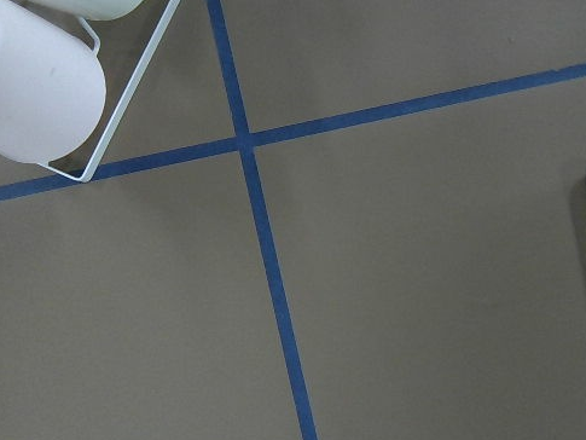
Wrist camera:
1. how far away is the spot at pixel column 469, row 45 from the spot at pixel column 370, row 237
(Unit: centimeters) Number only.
15.8
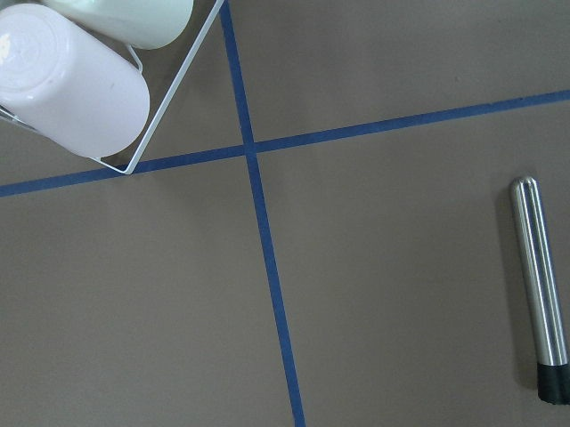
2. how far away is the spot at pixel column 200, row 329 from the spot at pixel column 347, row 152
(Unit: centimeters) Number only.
21.2
